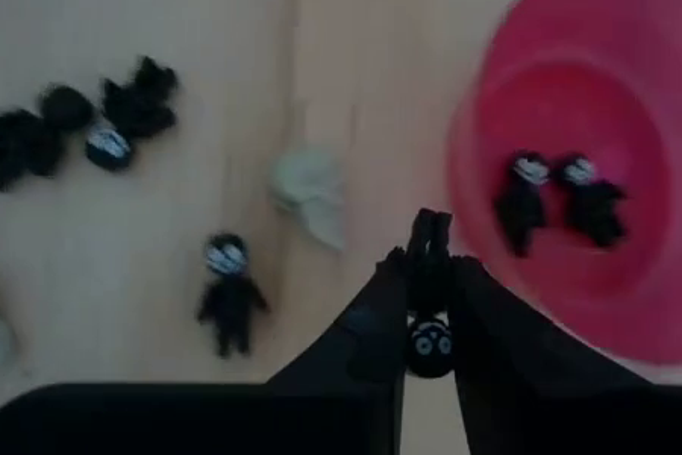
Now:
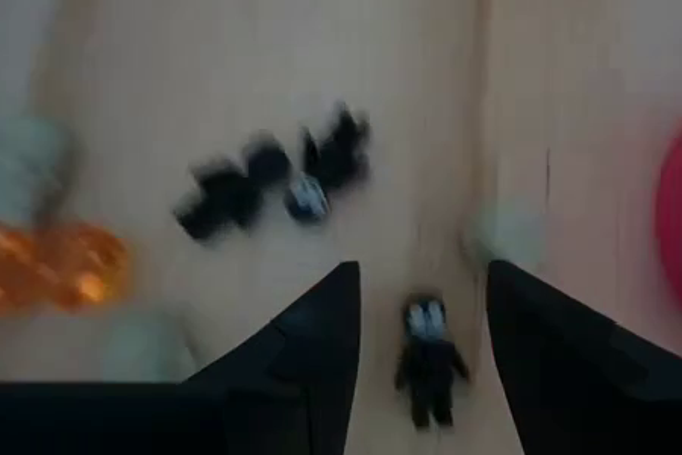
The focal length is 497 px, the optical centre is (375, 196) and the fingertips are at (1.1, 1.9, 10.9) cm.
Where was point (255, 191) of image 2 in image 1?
[55, 142]
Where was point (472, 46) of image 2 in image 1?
[285, 3]
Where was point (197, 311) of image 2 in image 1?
out of view
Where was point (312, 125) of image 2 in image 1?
[115, 76]
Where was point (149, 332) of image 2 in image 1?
out of view
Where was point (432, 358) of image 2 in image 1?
[230, 294]
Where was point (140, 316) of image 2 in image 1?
out of view
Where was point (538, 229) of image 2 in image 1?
[343, 171]
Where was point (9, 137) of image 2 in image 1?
out of view
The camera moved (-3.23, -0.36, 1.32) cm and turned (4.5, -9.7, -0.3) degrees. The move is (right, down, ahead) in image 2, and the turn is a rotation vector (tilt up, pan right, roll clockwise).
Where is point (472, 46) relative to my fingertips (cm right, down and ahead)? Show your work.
In image 1: (285, 3)
Lens distortion: small
Corrected for the turn = (285, 3) rotated by (-4.5, 9.7, 0.3) degrees = (372, 49)
Shift in x = 372 − 472 = -100 px
Pixels from centre = 372 − 375 = -3 px
Depth = (focal length × move right − pixels from centre × move ahead) / shift = (497 × (-3.23) − (-3) × 1.32) / (-100) = (-1605.31 − (-3.96)) / (-100) = -1601.35 / (-100) = 16.0 cm
Right of the camera = (x − centre x) × depth / focal length = (472 − 375) × 16.0 / 497 = 3.1 cm
Down from the camera = (y − centre y) × depth / focal length = (46 − 196) × 16.0 / 497 = -4.8 cm
From the fingertips = (right, down, depth) − fingertips = (3.1, -4.8, 16.0) − (1.1, 1.9, 10.9) = (2.0, -6.7, 5.1) cm
Between the fingers? no
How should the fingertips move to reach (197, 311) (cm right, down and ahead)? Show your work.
In image 1: out of view, so can't triangulate
Depth ≈ 13.8 cm
Right of the camera = (x − centre x) × depth / focal length = (197 − 375) × 13.8 / 497 = -4.9 cm
Down from the camera = (y − centre y) × depth / focal length = (311 − 196) × 13.8 / 497 = 3.2 cm
From the fingertips = (right, down, depth) − fingertips = (-4.9, 3.2, 13.8) − (1.1, 1.9, 10.9) = (-6.0, 1.3, 2.9) cm
Between the fingers? no
